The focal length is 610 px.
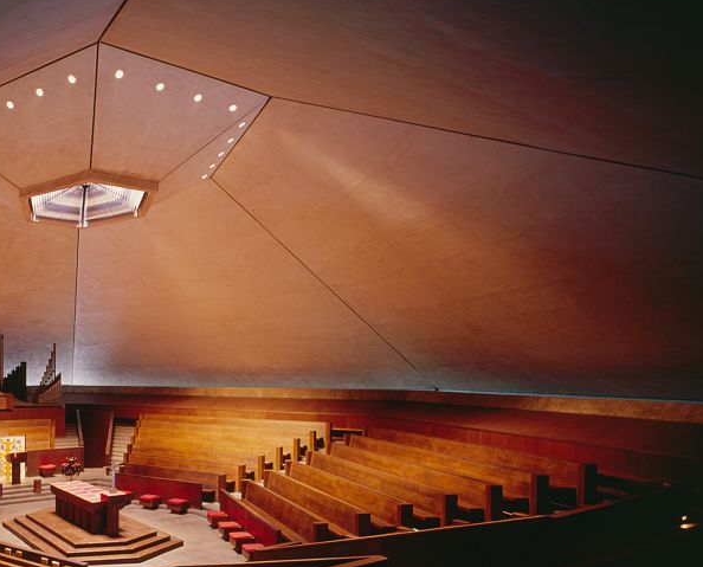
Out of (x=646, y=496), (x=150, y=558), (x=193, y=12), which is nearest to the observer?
(x=193, y=12)

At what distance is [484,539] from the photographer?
3.76 metres

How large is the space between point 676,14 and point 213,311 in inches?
281

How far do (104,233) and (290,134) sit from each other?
3.81m

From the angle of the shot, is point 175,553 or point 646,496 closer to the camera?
point 646,496

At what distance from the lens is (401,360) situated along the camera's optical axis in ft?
27.7

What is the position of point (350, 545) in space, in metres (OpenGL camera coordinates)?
(-0.02, -1.79, -4.14)

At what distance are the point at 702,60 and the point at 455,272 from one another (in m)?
3.84

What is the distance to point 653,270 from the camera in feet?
16.7

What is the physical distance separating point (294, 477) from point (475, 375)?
8.78ft

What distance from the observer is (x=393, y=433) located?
7.78m

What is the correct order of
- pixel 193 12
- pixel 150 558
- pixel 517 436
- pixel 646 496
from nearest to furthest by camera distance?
pixel 193 12
pixel 646 496
pixel 150 558
pixel 517 436

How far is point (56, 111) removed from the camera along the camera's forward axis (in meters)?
5.24

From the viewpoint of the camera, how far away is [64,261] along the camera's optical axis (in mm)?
8467

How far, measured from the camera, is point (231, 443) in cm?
853

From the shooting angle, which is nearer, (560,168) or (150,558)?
(560,168)

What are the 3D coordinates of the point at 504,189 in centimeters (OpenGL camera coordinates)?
(119, 75, -517)

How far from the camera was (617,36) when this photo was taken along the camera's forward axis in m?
2.69

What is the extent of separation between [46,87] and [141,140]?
109 cm

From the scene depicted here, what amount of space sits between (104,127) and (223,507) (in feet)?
15.0

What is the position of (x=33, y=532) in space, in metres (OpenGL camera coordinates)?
(-3.48, -2.73, -6.10)

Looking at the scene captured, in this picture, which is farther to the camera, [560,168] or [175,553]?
[175,553]

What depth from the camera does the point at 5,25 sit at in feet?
9.96
